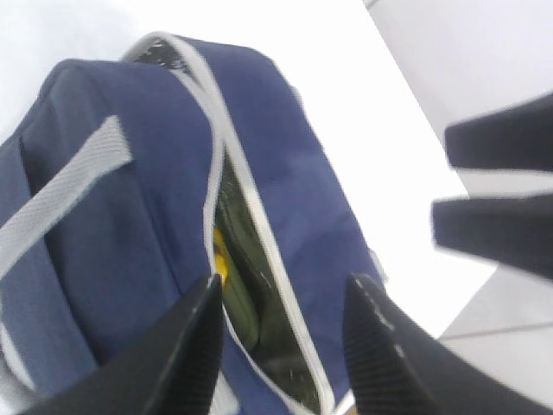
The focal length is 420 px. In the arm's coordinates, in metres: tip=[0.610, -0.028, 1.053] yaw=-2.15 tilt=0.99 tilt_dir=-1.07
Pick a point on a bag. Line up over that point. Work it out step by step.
Bag: pixel (110, 164)
Going straight down, the gripper lands at: (66, 373)
Error right in the image ≈ -0.044 m (measured parallel to the ground, though from here the point appears right of the landing spot)
Error up in the image ≈ 0.058 m
Image right, in the arm's axes = (cos(yaw), sin(yaw)) = (cos(-2.15), sin(-2.15)) = (-0.547, -0.837)
Image up, in the arm's axes = (-sin(yaw), cos(yaw)) = (0.837, -0.547)
Move = error right × image right + error up × image up = -0.044 × (-0.547, -0.837) + 0.058 × (0.837, -0.547) = (0.073, 0.005) m
New position = tip + move = (0.610, -0.028) + (0.073, 0.005) = (0.683, -0.023) m
Distance to move = √(0.073² + 0.005²) = 0.073 m
Lined up to begin with (within 0.02 m)? 0.073 ≥ 0.02, so no
